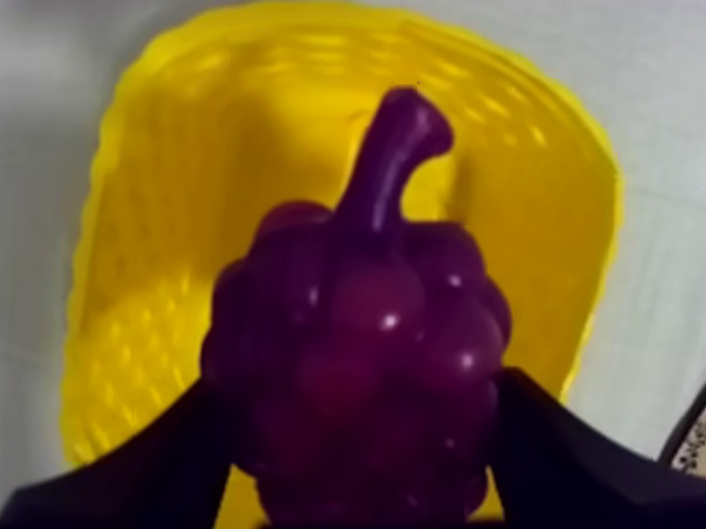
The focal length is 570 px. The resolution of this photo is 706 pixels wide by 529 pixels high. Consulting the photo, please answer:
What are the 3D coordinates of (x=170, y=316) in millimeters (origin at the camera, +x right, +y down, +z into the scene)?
(-93, 26, 281)

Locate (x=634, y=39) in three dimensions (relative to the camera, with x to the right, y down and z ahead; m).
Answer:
(0.165, -0.132, 0.286)

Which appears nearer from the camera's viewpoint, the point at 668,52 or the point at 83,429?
the point at 83,429

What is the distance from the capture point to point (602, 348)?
314 millimetres

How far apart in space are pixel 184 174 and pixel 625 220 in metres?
0.242

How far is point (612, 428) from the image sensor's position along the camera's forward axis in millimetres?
323

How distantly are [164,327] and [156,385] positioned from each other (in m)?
0.030

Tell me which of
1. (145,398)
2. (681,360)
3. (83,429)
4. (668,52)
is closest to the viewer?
(83,429)

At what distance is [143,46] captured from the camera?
0.290m

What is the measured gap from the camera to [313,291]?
103 mm

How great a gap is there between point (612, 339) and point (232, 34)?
0.871 feet

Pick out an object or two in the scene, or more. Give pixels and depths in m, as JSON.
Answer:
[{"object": "yellow basket", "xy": [137, 211], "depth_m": 0.228}]

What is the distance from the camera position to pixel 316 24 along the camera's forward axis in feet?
0.641

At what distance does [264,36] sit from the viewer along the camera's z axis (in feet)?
0.676

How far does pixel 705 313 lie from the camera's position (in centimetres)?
31.0

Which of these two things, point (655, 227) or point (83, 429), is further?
point (655, 227)

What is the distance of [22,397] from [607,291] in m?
0.375

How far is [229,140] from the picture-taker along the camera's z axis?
0.932 ft
